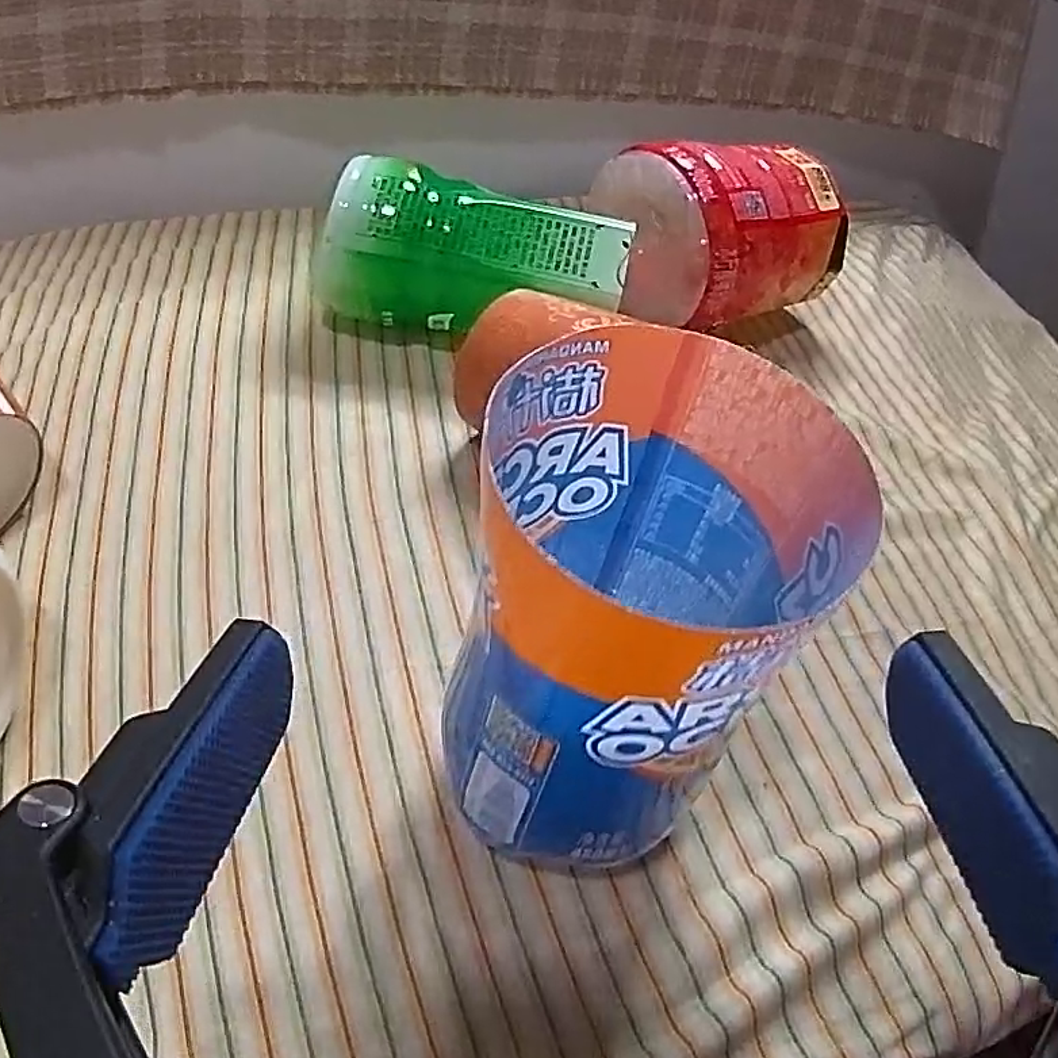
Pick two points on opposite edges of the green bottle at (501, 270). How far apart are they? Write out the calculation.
Actual span ≈ 11.1 cm
Edge pixels: (325, 226), (619, 300)
Span in pixels = √((619 - 325)² + (300 - 226)²) = 303 px
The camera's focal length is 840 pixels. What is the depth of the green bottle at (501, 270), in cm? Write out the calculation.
Depth = focal length · actual span / span in pixels = 840 · 11.1 / 303 = 30.8 cm
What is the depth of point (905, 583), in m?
0.284
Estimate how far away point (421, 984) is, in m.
0.158
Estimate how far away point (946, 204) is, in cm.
57.5
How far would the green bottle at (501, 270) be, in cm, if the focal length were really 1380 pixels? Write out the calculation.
Depth = focal length · actual span / span in pixels = 1380 · 11.1 / 303 = 50.6 cm
